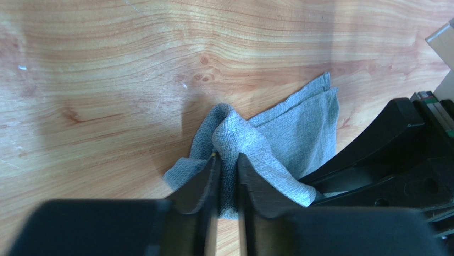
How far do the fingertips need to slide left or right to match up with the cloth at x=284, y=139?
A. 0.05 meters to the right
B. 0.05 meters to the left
A.
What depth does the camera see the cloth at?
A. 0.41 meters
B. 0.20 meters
B.
